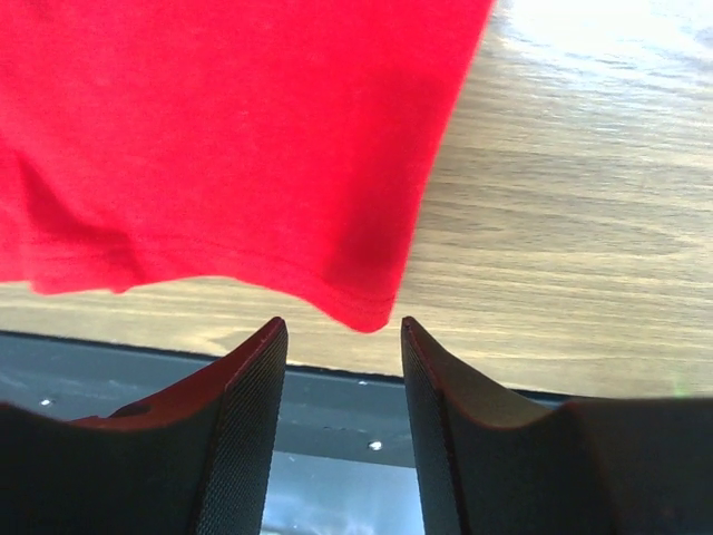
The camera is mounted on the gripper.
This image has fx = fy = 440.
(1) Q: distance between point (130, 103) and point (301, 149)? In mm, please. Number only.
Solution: 51
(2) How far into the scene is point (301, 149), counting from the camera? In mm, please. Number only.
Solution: 134
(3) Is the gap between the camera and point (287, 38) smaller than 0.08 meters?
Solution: No
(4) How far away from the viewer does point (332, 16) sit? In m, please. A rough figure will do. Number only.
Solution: 0.11
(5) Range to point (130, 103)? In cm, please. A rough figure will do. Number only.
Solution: 13
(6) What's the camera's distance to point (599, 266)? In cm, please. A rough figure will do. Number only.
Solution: 16
